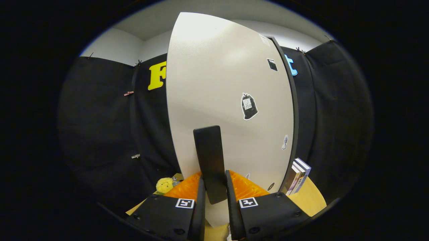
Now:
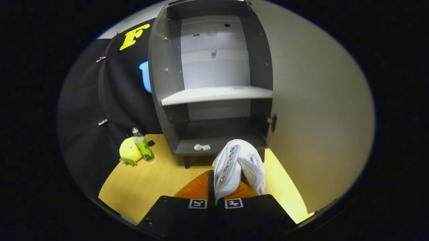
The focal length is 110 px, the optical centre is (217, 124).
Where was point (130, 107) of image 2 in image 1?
[166, 150]
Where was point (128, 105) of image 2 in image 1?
[163, 148]
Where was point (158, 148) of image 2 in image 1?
hidden
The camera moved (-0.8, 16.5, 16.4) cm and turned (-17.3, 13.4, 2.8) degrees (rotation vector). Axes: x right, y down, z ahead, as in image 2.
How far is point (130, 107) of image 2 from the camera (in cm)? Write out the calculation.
Match in image 1: (166, 150)
Lens distortion: too large to triangulate
Depth ≈ 55.9 cm
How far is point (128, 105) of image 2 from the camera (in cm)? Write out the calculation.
Match in image 1: (163, 148)
Lens distortion: too large to triangulate
Depth ≈ 54.9 cm
